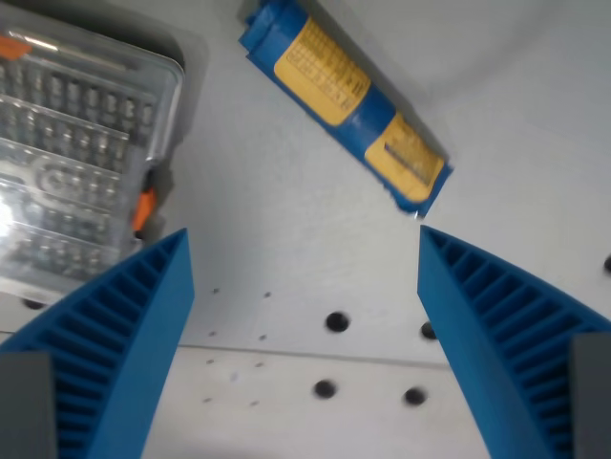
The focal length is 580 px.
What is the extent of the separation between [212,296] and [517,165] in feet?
0.726

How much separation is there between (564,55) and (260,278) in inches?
9.24

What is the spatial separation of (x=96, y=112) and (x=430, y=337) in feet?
0.883

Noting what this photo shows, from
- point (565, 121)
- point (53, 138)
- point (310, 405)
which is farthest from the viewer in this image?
point (310, 405)

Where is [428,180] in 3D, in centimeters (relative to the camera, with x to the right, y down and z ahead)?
(7.1, -3.3, 34.4)

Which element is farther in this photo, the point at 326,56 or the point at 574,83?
the point at 574,83

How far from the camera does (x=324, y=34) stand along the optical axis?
0.313 meters

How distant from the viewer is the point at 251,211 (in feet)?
1.241

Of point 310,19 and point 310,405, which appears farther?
point 310,405

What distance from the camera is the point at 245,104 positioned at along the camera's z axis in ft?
1.146

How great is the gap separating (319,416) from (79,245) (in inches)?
8.67

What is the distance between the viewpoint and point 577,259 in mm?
397

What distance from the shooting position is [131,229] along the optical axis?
0.360 m

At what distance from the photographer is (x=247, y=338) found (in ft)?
1.376

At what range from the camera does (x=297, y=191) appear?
373 mm

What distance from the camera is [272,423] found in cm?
45.2

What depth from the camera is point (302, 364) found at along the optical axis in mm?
430

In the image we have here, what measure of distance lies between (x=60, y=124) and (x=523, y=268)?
30.9 cm

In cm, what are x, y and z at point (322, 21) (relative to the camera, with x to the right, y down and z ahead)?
(0.8, -12.2, 33.0)

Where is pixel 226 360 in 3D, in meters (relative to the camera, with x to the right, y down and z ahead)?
(-0.060, 0.092, 0.426)

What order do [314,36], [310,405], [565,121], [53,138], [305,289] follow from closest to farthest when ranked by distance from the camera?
[314,36] < [53,138] < [565,121] < [305,289] < [310,405]

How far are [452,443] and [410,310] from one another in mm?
131

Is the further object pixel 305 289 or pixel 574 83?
pixel 305 289
